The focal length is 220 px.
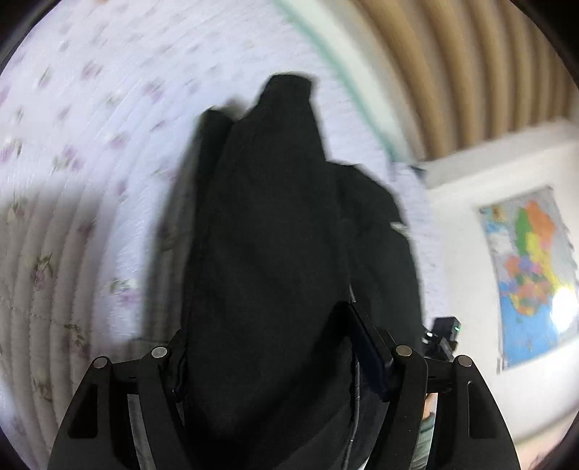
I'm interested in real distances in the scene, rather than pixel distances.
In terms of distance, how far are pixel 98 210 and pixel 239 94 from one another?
0.19m

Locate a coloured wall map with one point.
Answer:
[528, 268]

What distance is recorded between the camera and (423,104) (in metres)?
0.61

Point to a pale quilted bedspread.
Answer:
(72, 152)

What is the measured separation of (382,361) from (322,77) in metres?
0.59

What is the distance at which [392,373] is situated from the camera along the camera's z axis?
0.211 feet

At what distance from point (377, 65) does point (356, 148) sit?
363 mm

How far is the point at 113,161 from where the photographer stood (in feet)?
0.29

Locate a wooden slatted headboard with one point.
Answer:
(452,65)

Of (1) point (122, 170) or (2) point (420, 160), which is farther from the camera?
(2) point (420, 160)

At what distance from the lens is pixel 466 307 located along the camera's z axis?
0.81m

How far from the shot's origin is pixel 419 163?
0.94 m

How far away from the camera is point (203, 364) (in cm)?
7.3

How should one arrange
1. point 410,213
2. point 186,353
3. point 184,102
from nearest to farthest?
1. point 186,353
2. point 184,102
3. point 410,213

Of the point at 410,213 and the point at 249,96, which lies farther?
the point at 410,213

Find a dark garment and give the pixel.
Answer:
(268, 231)

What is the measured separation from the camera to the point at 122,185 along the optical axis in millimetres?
96

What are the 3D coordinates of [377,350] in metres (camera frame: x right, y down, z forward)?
(0.035, 0.041, 0.075)

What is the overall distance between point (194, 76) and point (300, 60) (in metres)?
0.35

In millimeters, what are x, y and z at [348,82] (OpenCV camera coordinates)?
(205, -557, 588)

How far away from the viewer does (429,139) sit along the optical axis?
30.58 inches
